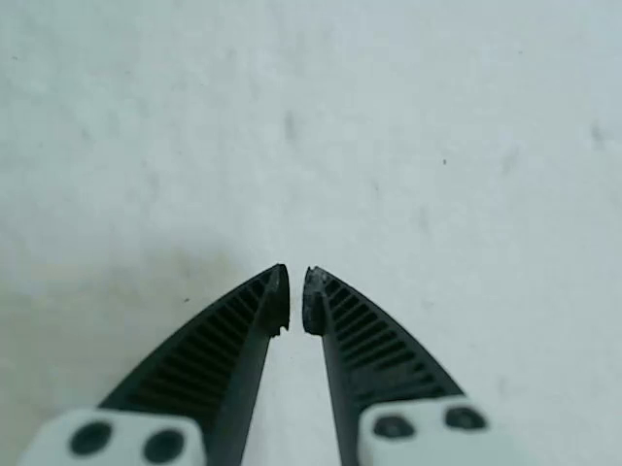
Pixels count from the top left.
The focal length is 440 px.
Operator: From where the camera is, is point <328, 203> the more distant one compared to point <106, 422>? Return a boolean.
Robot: true
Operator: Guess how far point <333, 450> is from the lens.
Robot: About 5.9 in from the camera.
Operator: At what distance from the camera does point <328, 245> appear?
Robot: Its depth is about 6.3 in.
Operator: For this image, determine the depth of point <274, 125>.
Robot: Maybe 6.3 in.
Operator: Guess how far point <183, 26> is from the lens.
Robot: It's 6.1 in away.
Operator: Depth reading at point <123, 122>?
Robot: Close to 5.6 in.
